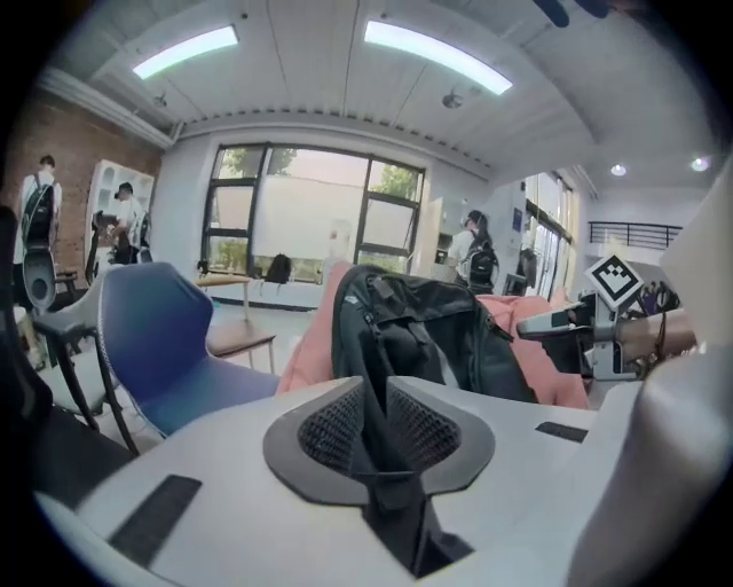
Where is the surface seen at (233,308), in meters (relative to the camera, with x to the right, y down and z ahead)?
(-2.002, 0.238, 2.138)

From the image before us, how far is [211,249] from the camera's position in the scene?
226.6 cm

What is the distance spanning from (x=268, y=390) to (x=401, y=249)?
9.032 ft

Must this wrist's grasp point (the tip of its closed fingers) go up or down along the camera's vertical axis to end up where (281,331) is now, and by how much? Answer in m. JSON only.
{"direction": "down", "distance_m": 0.399}

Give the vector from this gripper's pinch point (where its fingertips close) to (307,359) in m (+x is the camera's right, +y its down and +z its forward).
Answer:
(-0.120, 0.066, 0.178)

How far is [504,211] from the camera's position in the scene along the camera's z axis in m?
2.763

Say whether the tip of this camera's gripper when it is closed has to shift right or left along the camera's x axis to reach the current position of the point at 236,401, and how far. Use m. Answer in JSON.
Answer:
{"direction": "left", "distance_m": 0.422}

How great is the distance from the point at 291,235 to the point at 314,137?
1565mm

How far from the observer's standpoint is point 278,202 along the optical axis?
92.80 inches

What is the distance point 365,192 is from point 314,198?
0.824 meters

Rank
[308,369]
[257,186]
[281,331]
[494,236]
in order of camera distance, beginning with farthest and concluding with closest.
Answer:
[494,236] → [257,186] → [281,331] → [308,369]

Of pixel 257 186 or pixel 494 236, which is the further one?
pixel 494 236

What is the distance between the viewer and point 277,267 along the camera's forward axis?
238.5 cm

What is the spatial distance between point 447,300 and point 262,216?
9.854ft

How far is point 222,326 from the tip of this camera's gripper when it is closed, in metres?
1.185

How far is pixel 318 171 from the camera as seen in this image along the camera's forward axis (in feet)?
7.770

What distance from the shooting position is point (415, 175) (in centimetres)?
262.9

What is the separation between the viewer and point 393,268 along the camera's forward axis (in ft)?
9.617

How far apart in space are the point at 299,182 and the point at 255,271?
1.573 meters

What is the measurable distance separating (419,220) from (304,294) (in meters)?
2.186

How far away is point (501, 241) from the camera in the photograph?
2883 mm

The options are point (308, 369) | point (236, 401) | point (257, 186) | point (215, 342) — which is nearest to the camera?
point (308, 369)

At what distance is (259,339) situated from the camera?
825 mm

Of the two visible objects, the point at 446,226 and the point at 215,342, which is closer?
the point at 215,342

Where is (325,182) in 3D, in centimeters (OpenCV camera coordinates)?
(-70.0, -174.0, 242.5)

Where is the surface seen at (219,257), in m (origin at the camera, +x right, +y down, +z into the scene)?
(-2.522, -0.592, 2.328)

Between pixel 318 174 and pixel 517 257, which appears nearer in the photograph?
pixel 318 174
